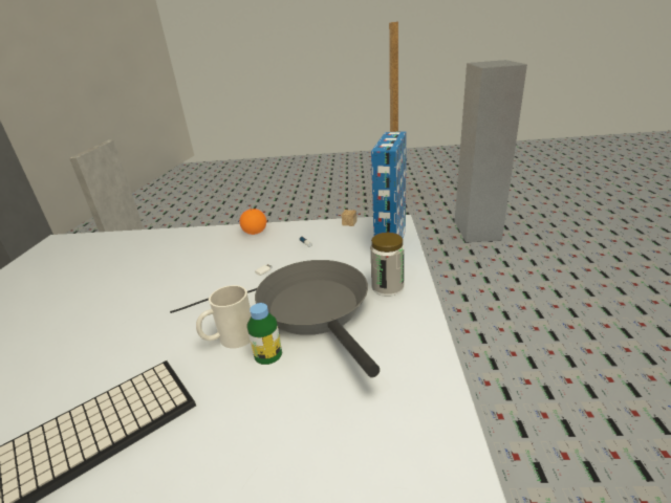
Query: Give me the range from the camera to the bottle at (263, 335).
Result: 27.2 in
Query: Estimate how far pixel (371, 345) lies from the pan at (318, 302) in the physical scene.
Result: 6.9 in
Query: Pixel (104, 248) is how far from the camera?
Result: 47.0 in
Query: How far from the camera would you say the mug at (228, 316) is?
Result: 28.8 in
